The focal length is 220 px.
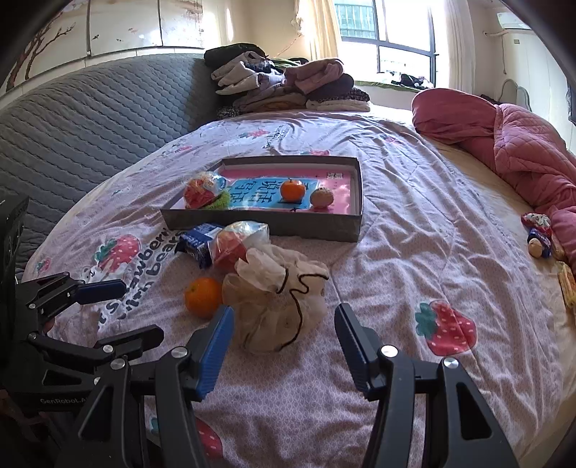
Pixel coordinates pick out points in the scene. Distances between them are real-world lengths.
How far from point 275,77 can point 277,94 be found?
17.5 cm

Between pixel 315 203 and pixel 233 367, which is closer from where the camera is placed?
pixel 233 367

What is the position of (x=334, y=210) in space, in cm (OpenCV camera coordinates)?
(6.9, -5.9, 30.6)

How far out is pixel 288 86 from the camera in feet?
3.742

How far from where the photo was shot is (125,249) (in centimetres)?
28.7

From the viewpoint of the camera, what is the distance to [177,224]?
1.061ft

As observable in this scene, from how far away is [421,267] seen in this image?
21.7cm

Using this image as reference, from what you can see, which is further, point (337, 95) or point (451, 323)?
point (337, 95)

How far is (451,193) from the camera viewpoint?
0.325m

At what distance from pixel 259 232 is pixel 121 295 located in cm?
15.8

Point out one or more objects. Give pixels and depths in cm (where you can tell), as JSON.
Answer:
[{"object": "grey padded headboard", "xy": [90, 119]}, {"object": "cream mesh pouch", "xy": [277, 306]}, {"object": "shallow grey box", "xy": [324, 230], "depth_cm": 26.3}]

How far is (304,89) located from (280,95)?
200 mm

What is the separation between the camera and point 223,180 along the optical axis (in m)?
0.333

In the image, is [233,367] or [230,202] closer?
[233,367]

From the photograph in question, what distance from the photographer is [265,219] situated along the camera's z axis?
273 millimetres

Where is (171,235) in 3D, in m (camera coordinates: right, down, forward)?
(-0.177, -0.025, 0.309)

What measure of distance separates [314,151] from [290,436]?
1.892 ft

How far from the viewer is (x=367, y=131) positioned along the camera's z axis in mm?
624
